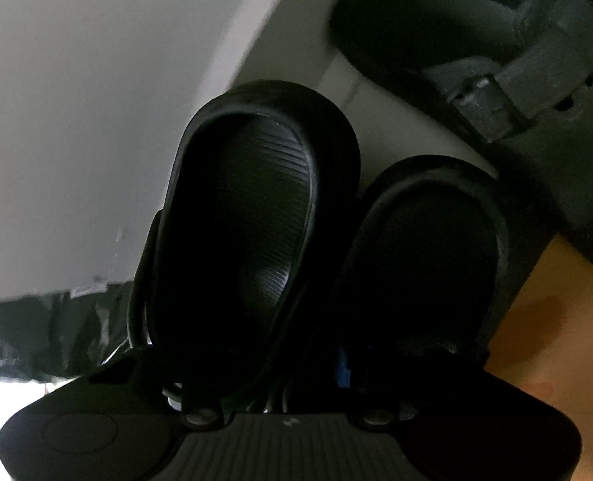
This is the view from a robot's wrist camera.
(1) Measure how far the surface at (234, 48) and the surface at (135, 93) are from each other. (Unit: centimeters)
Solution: approx. 6.0 centimeters
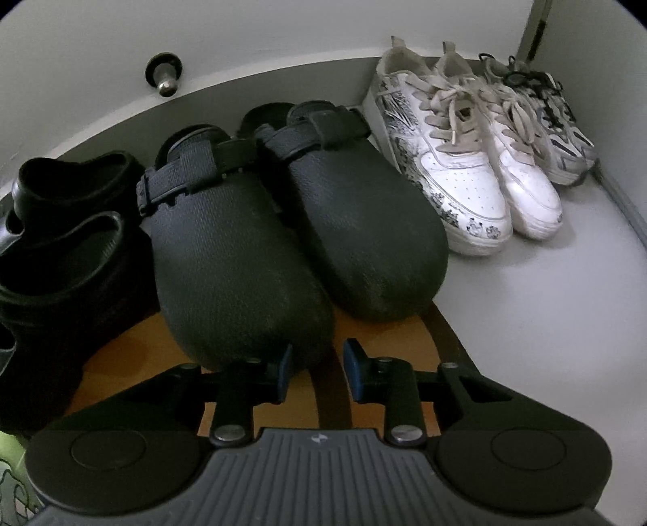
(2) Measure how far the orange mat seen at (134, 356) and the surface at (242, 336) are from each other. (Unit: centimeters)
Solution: approx. 12.6 centimeters
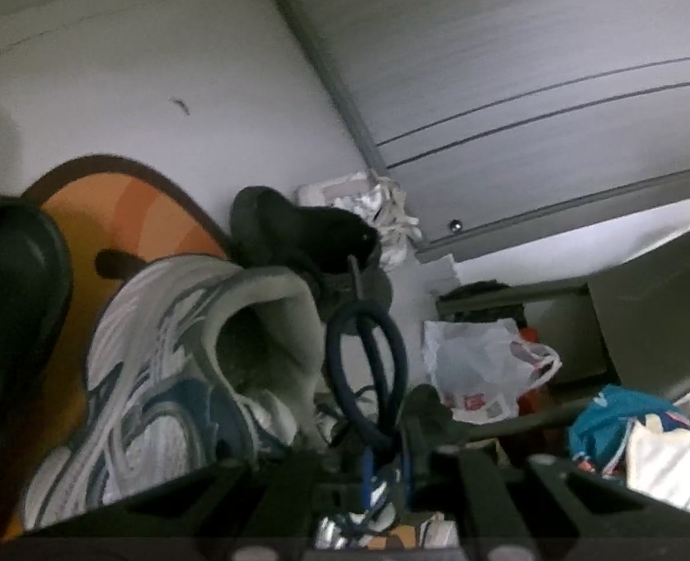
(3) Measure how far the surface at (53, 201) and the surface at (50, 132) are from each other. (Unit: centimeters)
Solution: approx. 5.8 centimeters
